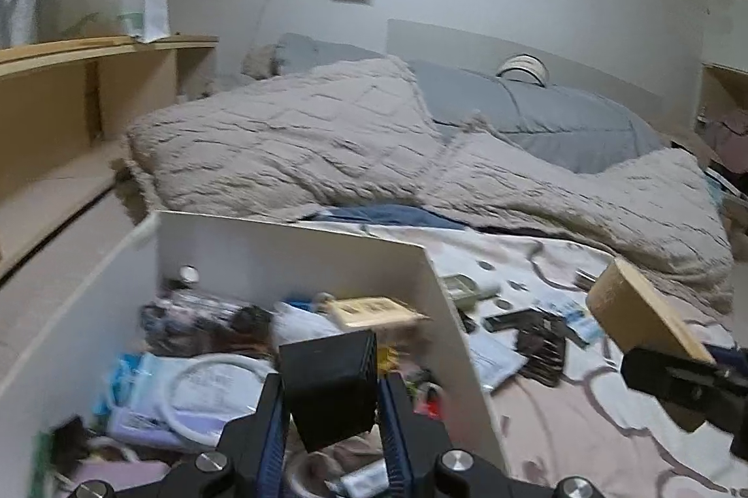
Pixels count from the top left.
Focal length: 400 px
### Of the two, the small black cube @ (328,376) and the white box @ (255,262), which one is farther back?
the white box

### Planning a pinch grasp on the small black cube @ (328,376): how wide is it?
about 2.8cm

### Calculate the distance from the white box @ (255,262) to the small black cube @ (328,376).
about 28.4cm

